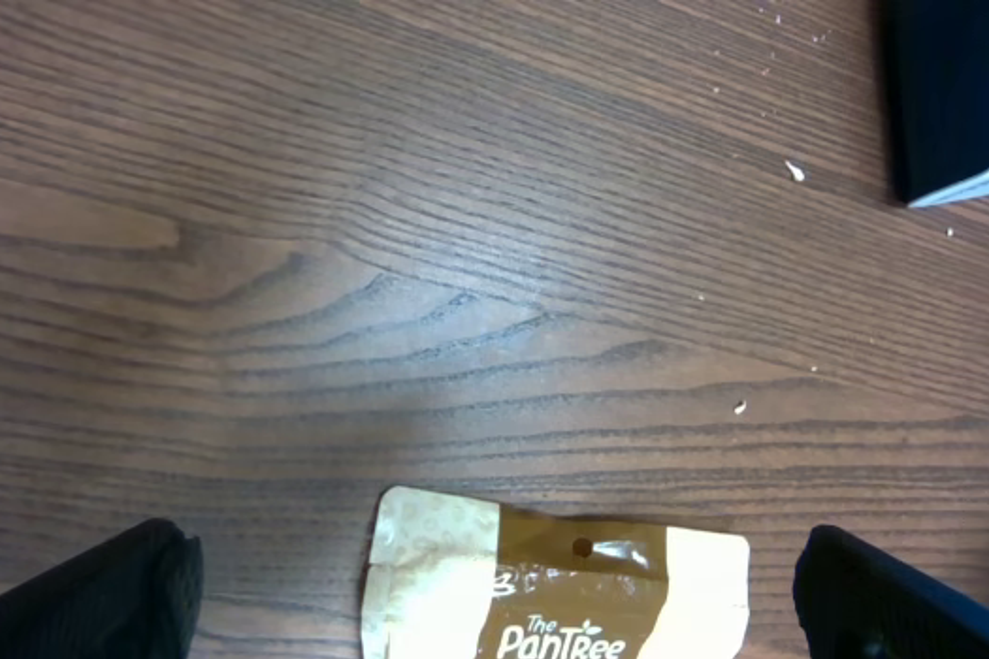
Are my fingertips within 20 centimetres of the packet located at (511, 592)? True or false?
true
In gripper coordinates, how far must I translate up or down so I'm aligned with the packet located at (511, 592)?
down by 10.2 centimetres
